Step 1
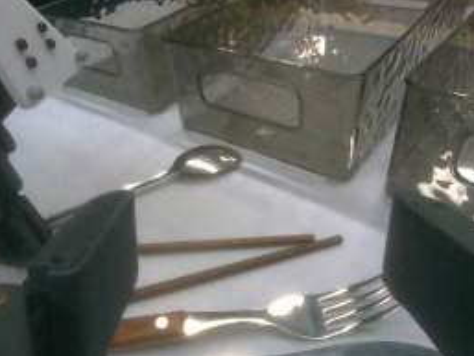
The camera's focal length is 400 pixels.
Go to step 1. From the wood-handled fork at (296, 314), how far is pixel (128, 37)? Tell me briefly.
Around 9.7 inches.
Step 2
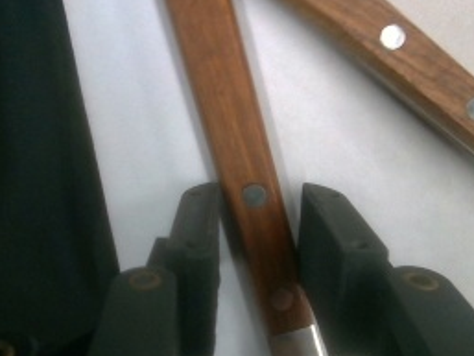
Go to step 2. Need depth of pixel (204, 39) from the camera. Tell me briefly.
4.1 inches.
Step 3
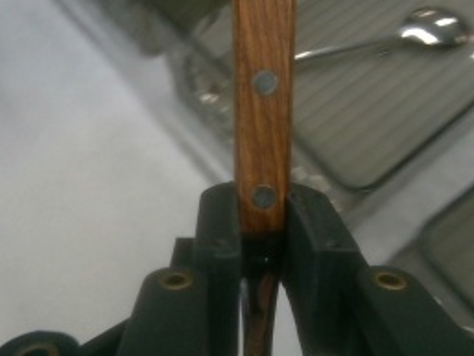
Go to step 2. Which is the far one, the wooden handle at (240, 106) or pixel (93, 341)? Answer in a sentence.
The wooden handle at (240, 106), it's more distant.
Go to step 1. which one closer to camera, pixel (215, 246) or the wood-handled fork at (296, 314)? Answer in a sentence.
The wood-handled fork at (296, 314) is the nearer one.
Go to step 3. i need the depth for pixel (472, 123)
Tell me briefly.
Estimated at 10.0 inches.
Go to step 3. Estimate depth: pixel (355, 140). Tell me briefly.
Roughly 9.9 inches from the viewpoint.
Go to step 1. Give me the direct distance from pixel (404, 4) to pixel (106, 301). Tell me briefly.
Around 17.8 inches, point to point.
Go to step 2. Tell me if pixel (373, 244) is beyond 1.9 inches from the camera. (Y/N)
Y
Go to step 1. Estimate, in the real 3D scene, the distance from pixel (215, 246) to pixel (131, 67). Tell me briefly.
About 7.3 inches, straight-line.
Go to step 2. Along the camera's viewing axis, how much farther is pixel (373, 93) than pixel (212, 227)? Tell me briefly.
Just about 1.3 inches.
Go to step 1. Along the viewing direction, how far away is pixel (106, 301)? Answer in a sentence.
I'd estimate 2.9 inches.
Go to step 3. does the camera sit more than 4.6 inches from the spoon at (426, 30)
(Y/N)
Y
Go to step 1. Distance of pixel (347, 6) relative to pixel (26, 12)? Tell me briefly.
Roughly 15.4 inches.
